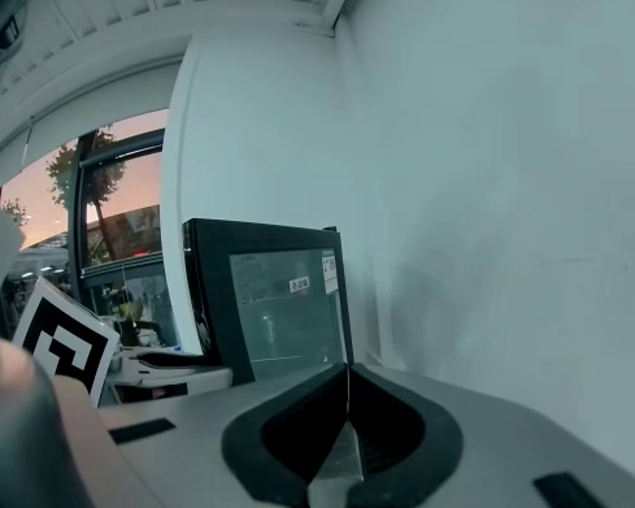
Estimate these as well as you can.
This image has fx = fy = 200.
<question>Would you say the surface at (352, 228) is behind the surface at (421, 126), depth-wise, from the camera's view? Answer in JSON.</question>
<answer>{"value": true}</answer>
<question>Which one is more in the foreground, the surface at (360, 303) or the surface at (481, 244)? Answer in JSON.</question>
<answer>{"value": "surface at (481, 244)"}</answer>
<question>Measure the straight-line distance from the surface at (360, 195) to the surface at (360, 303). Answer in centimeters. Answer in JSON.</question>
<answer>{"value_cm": 58.0}</answer>
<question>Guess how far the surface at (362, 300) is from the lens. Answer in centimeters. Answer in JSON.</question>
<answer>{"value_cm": 101.9}</answer>
